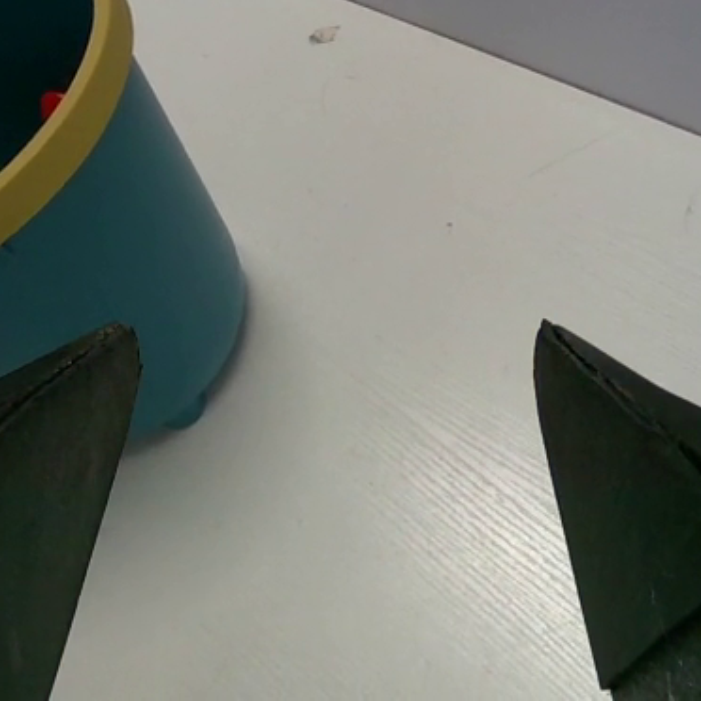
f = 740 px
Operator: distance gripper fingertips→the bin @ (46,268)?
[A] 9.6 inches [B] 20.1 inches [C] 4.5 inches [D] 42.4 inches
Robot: A
